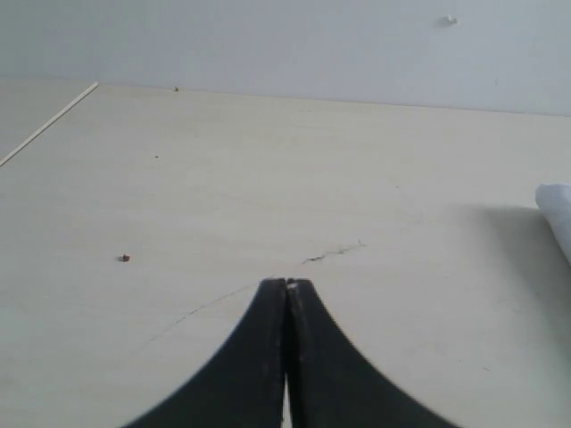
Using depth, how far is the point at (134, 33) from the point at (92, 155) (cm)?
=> approx. 22.6cm
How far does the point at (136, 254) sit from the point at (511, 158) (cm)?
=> approx. 45.3cm
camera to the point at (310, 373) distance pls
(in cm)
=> approx. 7.3cm
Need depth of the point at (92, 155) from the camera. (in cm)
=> approx. 51.8cm
